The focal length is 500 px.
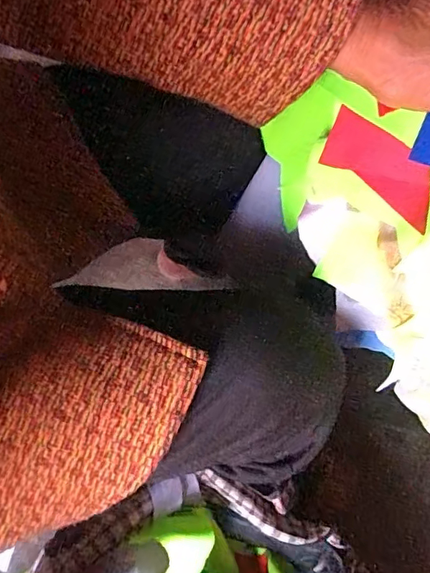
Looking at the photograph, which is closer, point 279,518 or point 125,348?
point 125,348

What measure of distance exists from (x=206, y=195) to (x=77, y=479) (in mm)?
233

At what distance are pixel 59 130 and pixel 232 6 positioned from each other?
177 millimetres

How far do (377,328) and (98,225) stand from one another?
23.8 cm

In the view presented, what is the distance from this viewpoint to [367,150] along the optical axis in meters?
0.318

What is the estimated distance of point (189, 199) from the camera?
412mm

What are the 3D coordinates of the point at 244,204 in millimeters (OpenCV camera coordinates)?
(24, -66, 402)

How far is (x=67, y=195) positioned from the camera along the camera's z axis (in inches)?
16.07

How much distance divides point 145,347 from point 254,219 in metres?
0.159

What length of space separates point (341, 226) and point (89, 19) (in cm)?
19.4

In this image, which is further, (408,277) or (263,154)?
(263,154)

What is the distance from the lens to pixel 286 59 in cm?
28.8

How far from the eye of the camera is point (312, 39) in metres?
0.279

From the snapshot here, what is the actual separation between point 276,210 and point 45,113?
190 millimetres

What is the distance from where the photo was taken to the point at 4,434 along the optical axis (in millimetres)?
285

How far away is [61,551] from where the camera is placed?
0.464 meters

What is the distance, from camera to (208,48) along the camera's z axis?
0.287 m

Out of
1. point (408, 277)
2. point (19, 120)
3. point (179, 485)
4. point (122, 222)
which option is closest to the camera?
point (408, 277)

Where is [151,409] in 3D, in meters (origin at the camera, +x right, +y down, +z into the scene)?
(-0.036, 0.070, 0.284)

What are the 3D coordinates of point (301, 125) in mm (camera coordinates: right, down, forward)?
(62, -114, 356)

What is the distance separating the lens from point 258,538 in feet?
2.034

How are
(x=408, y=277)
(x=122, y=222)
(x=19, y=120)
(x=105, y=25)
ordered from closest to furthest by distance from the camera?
1. (x=105, y=25)
2. (x=408, y=277)
3. (x=19, y=120)
4. (x=122, y=222)

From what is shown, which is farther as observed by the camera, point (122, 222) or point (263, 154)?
point (122, 222)
